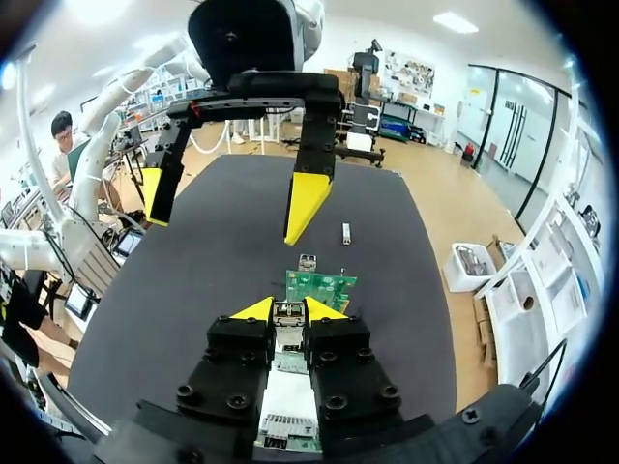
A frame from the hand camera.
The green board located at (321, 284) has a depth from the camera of 19.2 cm.
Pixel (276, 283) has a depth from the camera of 33.6 cm.
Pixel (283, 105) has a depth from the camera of 12.8 cm.
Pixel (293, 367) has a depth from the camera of 17.7 cm.
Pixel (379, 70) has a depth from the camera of 292.4 cm.
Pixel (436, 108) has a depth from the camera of 306.4 cm.
